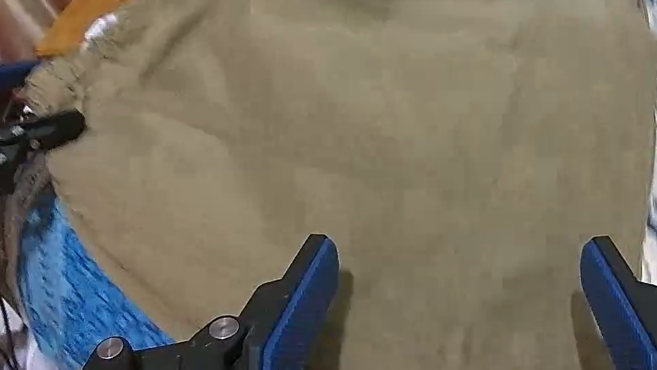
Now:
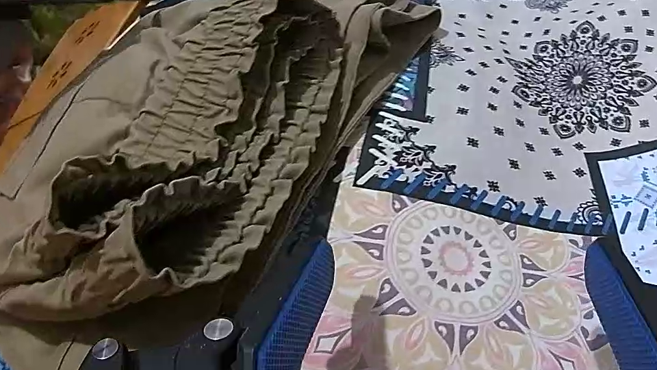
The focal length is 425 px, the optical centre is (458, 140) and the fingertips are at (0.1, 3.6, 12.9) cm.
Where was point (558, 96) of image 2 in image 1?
out of view
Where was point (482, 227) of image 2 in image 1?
[646, 238]
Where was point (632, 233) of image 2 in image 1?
out of view
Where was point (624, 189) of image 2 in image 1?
out of view
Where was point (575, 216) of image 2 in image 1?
out of view
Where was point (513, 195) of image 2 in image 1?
out of view
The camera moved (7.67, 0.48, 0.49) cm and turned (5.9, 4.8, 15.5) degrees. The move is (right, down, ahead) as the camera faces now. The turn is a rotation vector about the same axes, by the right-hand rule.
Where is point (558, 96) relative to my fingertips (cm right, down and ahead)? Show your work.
In image 1: out of view, so can't triangulate
Depth by eye ≈ 28.4 cm
Right of the camera ≈ 6.9 cm
Down from the camera ≈ -3.0 cm
From the fingertips = (right, down, depth) − fingertips = (6.9, -3.0, 28.4) − (0.1, 3.6, 12.9) = (6.8, -6.6, 15.5) cm
Between the fingers? no
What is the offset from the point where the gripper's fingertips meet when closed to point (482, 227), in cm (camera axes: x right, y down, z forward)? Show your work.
In image 1: (646, 238)
Lens distortion: too large to triangulate
Depth by eye ≈ 18.2 cm
Right of the camera = (x − centre x) × depth ÷ focal length = (482 − 458) × 18.2 ÷ 425 = 1.0 cm
Down from the camera = (y − centre y) × depth ÷ focal length = (227 − 140) × 18.2 ÷ 425 = 3.7 cm
From the fingertips = (right, down, depth) − fingertips = (1.0, 3.7, 18.2) − (0.1, 3.6, 12.9) = (0.9, 0.1, 5.3) cm
Between the fingers? no
